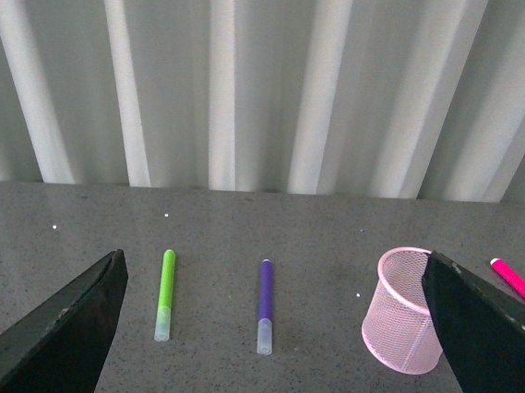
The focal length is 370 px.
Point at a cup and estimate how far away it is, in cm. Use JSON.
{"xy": [397, 313], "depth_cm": 34.4}
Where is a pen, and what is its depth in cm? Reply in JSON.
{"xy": [266, 305], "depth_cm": 43.3}
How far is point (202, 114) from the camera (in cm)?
62.1
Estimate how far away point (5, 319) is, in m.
0.41
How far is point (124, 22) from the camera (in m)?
0.50
